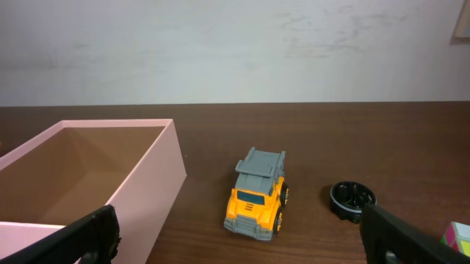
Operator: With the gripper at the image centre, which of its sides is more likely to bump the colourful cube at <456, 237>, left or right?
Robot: right
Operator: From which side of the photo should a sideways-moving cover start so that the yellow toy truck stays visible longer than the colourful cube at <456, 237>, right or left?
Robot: right
